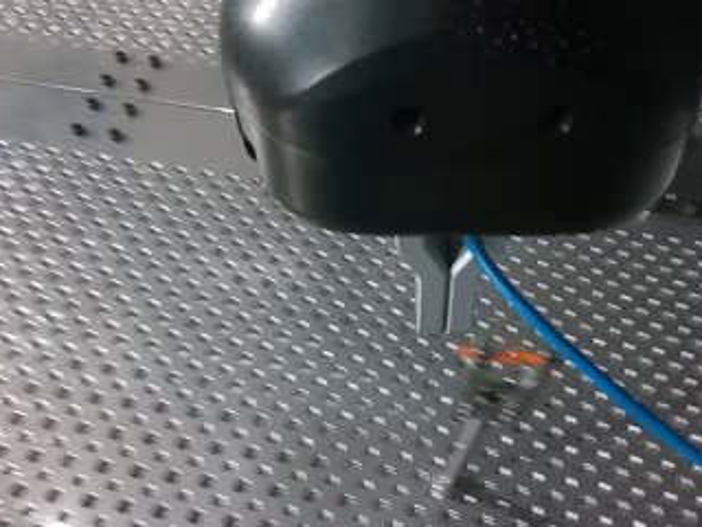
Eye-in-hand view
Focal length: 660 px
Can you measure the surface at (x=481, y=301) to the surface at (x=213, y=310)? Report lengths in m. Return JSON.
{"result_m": 0.184}

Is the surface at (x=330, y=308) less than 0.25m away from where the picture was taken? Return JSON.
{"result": false}

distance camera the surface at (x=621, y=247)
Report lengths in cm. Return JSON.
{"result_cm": 49.1}

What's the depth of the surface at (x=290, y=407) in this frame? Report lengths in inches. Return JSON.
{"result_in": 16.3}

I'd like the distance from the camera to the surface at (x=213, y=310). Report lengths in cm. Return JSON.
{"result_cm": 45.3}

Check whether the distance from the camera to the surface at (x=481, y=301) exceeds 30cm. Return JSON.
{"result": true}

